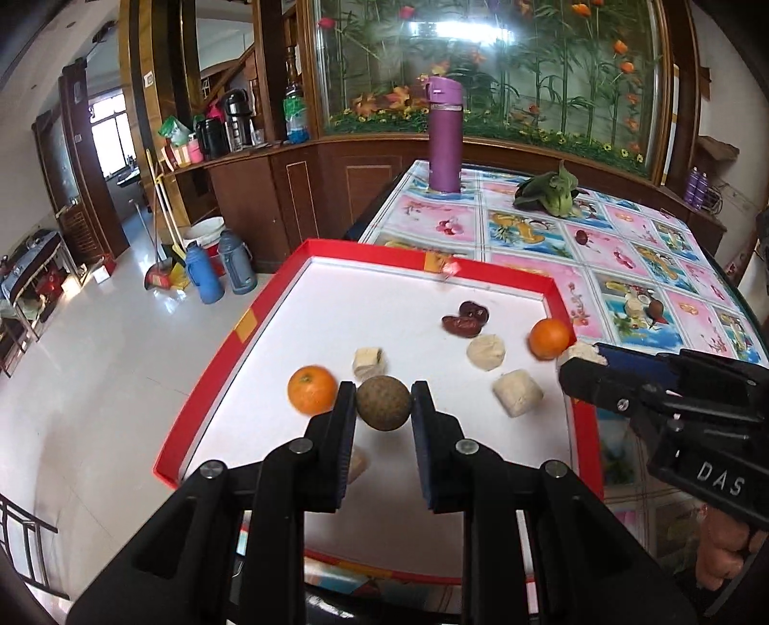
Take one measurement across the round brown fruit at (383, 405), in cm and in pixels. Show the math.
True size ≈ 2.2 cm
Opposite edges: (383, 375), (383, 431)
Size in pixels = 431 - 375 = 56 px
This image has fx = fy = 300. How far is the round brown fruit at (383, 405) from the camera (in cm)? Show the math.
Distance = focal length × true size / size in pixels = 300 × 2.2 / 56 = 11.8 cm
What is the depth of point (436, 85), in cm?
37.9
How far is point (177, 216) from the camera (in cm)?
155.3
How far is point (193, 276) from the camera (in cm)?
136.0
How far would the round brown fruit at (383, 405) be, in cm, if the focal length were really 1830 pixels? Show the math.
Distance = focal length × true size / size in pixels = 1830 × 2.2 / 56 = 71.9 cm
